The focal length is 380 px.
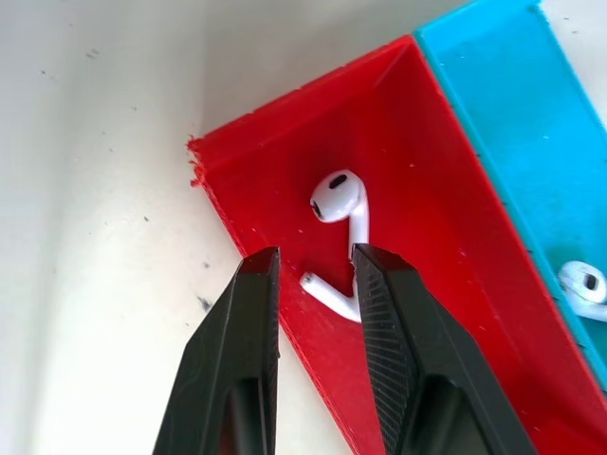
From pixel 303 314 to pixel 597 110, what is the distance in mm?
151

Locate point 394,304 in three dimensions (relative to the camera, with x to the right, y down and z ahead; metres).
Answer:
(0.018, 0.015, 0.070)

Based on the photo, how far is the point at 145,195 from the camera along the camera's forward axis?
13.7cm

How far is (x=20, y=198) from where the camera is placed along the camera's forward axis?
0.437ft

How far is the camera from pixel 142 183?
5.41 inches

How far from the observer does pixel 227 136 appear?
0.403ft

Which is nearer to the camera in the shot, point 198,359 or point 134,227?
point 198,359

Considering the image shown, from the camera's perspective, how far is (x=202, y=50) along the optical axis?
5.48 inches

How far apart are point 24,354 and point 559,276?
8.13 inches

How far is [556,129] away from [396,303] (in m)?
0.14

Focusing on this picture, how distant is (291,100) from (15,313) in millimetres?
124

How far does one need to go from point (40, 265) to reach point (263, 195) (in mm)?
85

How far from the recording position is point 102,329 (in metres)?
0.14

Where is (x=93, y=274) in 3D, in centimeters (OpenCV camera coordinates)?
(-7.5, 1.8, 13.6)

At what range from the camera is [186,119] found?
0.455ft

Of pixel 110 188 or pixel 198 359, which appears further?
pixel 110 188

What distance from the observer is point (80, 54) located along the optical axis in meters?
0.14

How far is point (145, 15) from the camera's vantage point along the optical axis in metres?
0.14

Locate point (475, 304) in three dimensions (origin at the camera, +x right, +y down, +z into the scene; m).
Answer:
(0.072, 0.032, 0.150)

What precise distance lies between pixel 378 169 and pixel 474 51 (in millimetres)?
64
